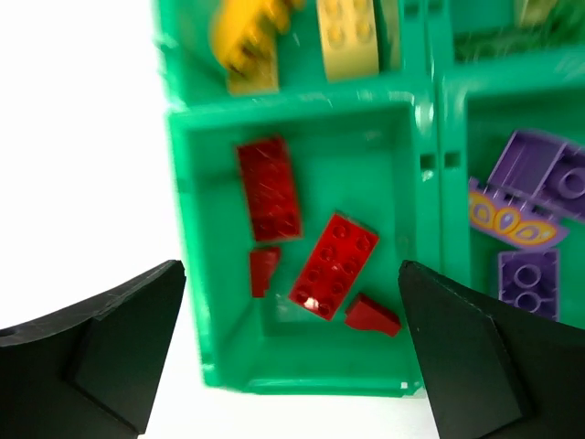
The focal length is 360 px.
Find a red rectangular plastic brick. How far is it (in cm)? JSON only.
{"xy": [344, 247], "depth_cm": 21.9}
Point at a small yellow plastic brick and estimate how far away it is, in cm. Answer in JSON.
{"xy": [345, 20], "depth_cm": 20.3}
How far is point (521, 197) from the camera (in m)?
0.18
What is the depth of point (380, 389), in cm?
20.7
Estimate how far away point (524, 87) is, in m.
0.14
